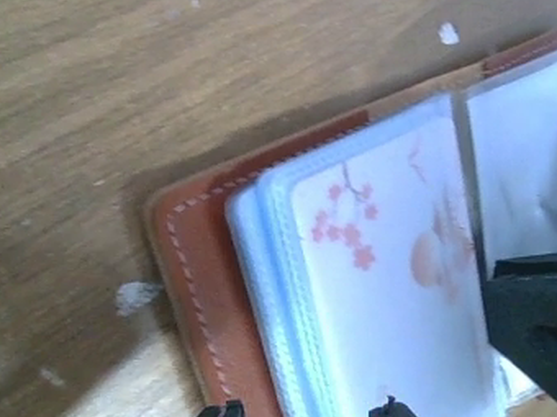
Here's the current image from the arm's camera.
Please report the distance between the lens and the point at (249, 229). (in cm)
Estimated at 11.5cm.
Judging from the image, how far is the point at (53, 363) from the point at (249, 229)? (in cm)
3.9cm or so.
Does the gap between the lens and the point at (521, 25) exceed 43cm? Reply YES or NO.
NO
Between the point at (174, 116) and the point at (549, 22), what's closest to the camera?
Closer: the point at (174, 116)
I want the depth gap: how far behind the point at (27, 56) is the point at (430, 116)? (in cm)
Looks like 4.6cm.
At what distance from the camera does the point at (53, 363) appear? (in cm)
Roughly 10.4cm.
